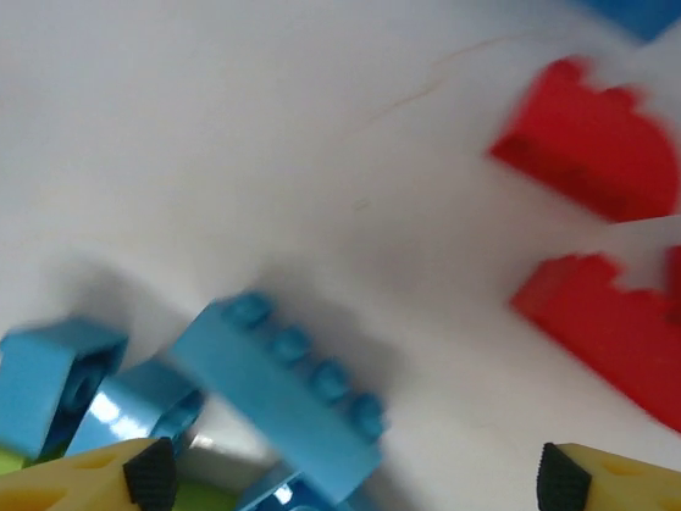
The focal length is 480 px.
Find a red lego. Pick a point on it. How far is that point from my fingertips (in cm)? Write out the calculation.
Where the fingertips would meet: at (357, 464), depth ≈ 9.4 cm
Red lego: at (576, 137), depth ≈ 12.1 cm
Ahead = object depth - fingertip depth = 12.1 - 9.4 = 2.7 cm
Right of the fingertips ≈ 5.6 cm
Down from the fingertips ≈ -7.3 cm
Straight-line distance = √(ahead² + right² + down²) = √(2.7² + 5.6² + (-7.3)²) = 9.6 cm
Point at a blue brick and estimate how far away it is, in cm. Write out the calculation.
Location: (256, 362)
Opposite edges: (201, 314), (376, 466)
Apparent size = √((376 - 201)² + (466 - 314)²) = 232 px
Real size ≈ 6.3 cm
Depth = focal length × real size / apparent size = 480 × 6.3 / 232 = 13.0 cm
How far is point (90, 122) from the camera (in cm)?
15.7
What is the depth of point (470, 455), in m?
0.160
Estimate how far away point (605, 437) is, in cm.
15.7
